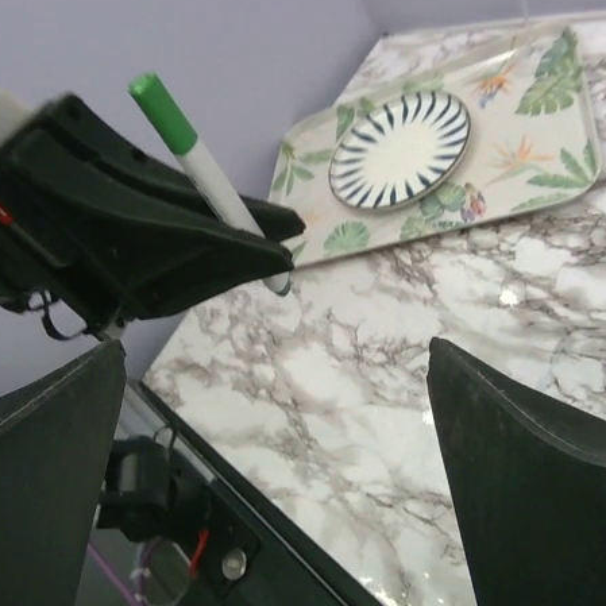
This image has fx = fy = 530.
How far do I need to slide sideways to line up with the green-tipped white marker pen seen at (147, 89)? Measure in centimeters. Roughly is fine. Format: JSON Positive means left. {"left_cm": 5}
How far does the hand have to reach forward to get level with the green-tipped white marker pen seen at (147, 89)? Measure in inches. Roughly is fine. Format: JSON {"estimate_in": 4}
